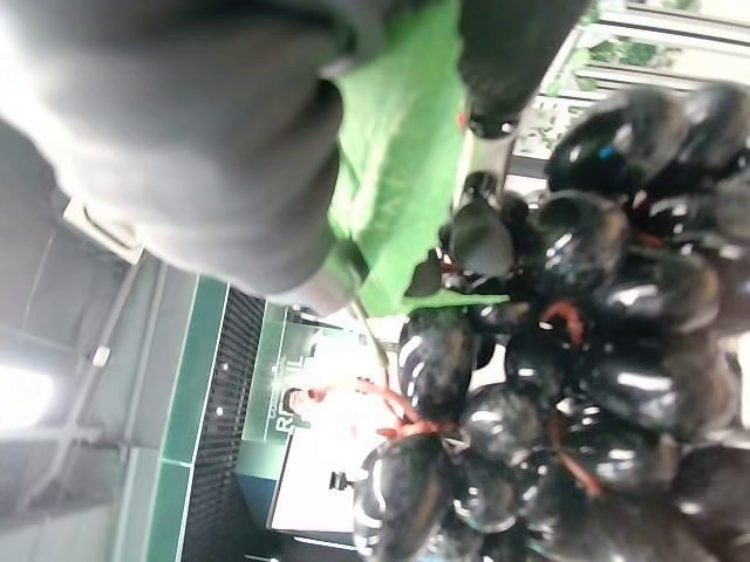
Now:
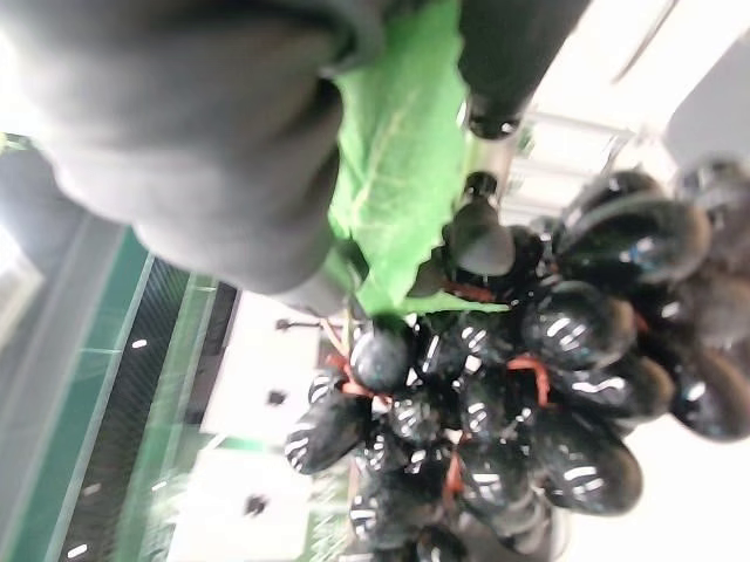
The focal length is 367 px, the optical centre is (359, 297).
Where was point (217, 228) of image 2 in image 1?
on the gripper
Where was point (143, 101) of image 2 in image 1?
on the gripper
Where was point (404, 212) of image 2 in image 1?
moved
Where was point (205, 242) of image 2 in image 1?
on the gripper
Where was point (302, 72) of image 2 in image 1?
on the gripper
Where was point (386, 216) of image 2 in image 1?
moved
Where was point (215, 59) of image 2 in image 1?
on the gripper
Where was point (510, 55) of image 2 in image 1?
on the gripper
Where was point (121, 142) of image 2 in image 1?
on the gripper
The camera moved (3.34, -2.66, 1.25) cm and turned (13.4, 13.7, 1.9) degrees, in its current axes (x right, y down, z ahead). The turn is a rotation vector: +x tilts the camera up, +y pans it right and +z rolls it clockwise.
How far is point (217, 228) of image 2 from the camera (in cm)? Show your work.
Match in image 1: it moves with the camera, so can't triangulate
Estimated depth: about 6.0 cm
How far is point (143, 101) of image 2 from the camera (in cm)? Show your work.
Match in image 1: it moves with the camera, so can't triangulate
Estimated depth: about 4.3 cm
